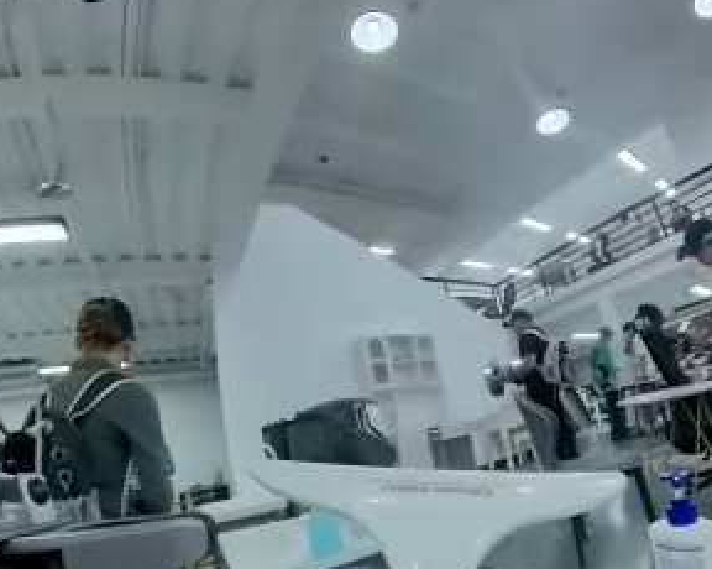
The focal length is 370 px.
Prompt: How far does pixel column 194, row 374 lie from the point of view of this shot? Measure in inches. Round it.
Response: Around 193 in.

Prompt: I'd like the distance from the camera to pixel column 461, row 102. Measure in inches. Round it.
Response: It's roughly 224 in from the lens.

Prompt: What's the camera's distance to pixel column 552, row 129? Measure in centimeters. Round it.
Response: Around 514 cm.

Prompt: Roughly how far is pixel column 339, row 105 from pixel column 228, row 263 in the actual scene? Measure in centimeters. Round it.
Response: 352 cm or so.

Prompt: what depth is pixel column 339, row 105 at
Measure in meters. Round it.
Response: It's about 5.56 m away.

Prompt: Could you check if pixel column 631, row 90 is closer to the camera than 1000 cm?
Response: yes

